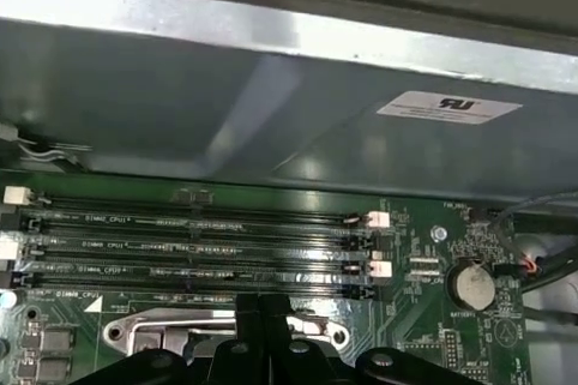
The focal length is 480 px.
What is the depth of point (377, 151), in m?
0.155
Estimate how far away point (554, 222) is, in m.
0.258
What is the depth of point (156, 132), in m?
0.153
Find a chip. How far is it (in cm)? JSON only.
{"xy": [53, 368], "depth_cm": 17.5}
